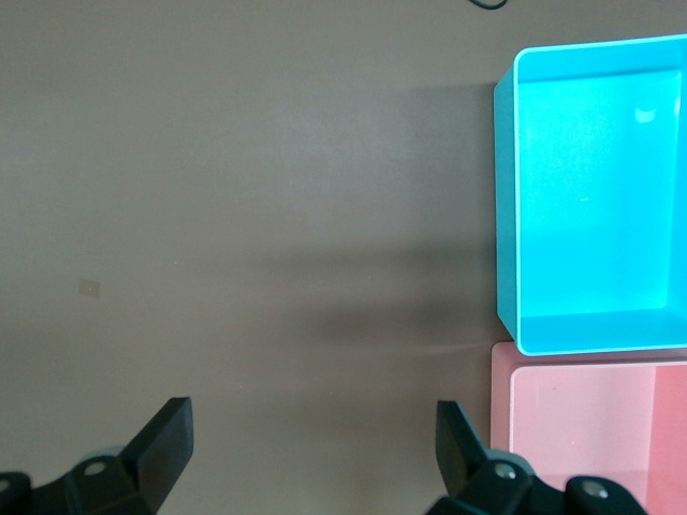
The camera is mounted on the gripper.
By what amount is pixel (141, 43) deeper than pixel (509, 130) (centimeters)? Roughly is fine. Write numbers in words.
eight centimetres

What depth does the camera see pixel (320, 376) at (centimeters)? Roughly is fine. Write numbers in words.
fifty-eight centimetres

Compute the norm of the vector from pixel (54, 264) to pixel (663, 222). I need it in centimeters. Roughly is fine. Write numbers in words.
eighty-one centimetres

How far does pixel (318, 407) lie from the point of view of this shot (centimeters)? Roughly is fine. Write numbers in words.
fifty-nine centimetres

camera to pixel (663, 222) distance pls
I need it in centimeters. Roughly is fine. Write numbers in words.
fifty-two centimetres

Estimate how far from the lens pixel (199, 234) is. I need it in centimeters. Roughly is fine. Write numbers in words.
fifty-five centimetres

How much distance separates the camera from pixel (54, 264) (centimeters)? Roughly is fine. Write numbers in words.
fifty-seven centimetres

